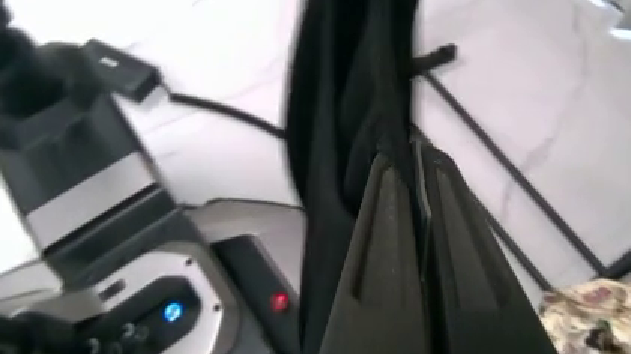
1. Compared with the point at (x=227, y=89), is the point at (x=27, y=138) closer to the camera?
Yes.
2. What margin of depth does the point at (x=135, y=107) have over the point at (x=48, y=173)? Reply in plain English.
24.6 inches farther.
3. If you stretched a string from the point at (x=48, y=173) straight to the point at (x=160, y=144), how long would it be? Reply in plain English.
roughly 23.2 inches
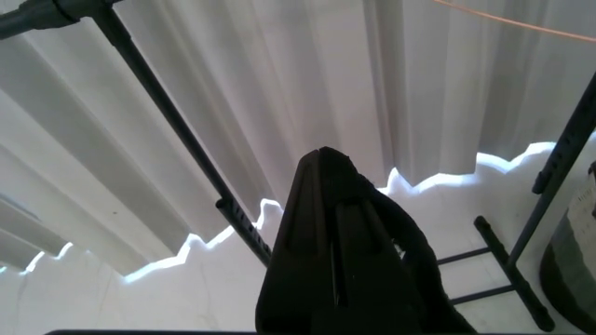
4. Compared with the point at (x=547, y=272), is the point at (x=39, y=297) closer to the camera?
No.
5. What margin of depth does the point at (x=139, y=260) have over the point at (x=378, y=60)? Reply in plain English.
18.9 inches farther.
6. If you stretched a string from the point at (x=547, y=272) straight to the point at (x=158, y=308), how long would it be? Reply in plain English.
roughly 56.6 inches
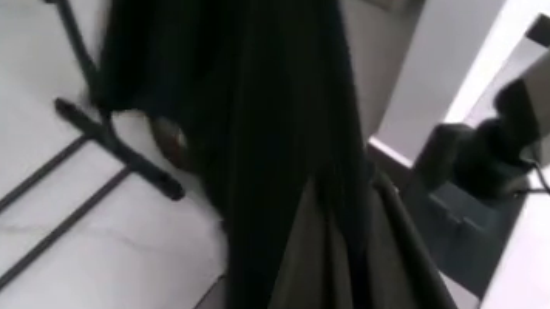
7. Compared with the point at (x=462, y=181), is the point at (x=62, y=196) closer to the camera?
No.
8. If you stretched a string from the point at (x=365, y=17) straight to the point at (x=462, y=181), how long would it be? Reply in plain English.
roughly 42.7 inches
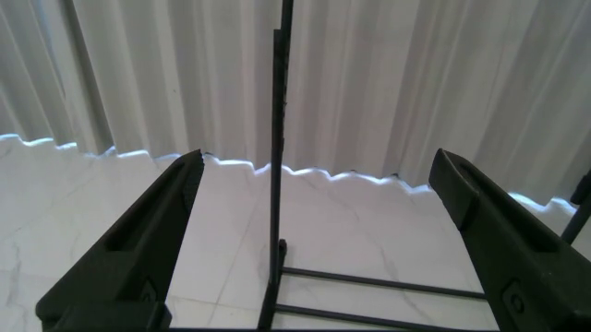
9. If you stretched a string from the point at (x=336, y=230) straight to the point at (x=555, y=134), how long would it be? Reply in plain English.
roughly 36.9 inches
